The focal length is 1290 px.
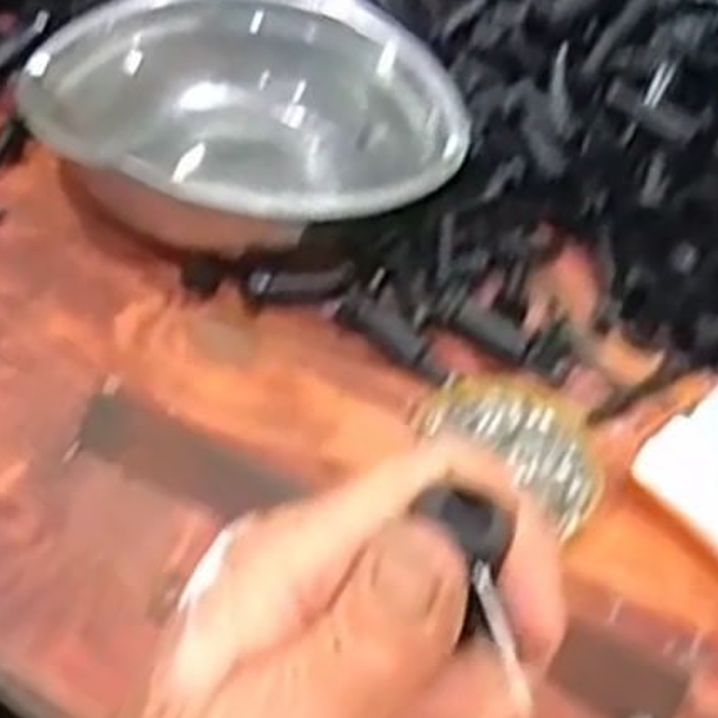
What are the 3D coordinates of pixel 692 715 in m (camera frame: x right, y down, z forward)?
(0.129, 0.138, 0.532)

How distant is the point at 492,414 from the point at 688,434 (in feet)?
0.280

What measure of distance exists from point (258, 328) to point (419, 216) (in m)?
0.101

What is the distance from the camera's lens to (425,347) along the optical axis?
0.609m

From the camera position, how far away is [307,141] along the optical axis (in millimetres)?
666

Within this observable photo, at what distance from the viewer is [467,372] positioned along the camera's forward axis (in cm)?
61.2

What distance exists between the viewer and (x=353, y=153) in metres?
0.699

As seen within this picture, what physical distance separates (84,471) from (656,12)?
407mm

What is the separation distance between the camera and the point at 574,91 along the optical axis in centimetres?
70.1

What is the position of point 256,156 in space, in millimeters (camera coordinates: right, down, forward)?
(-56, -112, 704)

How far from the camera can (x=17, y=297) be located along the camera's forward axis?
2.031ft

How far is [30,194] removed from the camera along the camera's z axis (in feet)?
2.184

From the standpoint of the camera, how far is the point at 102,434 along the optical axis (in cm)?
57.3

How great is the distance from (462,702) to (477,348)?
370 millimetres

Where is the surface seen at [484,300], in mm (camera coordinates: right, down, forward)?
(61, -29, 637)

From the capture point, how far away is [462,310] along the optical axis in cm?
62.4
